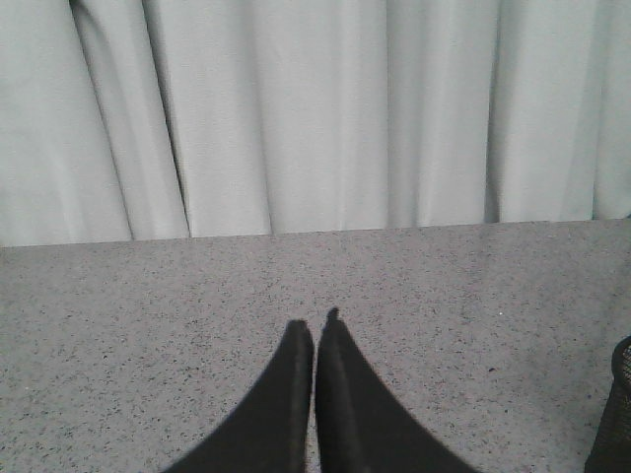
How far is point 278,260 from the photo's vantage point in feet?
1.88

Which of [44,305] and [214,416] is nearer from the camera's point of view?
[214,416]

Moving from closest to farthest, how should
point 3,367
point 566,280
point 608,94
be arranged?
point 3,367 < point 566,280 < point 608,94

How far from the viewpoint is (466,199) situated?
0.65 m

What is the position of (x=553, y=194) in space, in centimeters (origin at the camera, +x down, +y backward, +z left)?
(-3.0, -64.8, -31.4)

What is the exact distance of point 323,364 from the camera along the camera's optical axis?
9.4cm

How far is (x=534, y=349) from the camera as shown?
0.43 metres

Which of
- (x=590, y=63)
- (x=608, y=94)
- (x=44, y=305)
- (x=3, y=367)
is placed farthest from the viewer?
(x=608, y=94)

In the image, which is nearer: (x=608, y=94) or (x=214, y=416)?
(x=214, y=416)

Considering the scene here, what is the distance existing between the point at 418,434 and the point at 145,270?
0.53m

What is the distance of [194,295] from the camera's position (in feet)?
1.68

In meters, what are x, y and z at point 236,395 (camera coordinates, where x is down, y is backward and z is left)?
(0.142, -0.387, 0.064)

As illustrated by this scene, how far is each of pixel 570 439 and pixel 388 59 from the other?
1.389 feet

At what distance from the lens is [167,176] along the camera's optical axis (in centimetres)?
58.9

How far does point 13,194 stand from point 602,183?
775 millimetres

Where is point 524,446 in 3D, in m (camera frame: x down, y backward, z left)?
(0.161, -0.343, -0.145)

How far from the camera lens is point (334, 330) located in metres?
0.11

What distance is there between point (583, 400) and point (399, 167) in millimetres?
344

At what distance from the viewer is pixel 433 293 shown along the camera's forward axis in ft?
1.68

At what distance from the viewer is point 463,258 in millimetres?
576

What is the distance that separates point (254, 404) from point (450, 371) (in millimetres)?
368

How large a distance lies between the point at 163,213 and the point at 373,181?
0.27 metres

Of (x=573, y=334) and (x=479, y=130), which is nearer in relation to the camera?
(x=573, y=334)
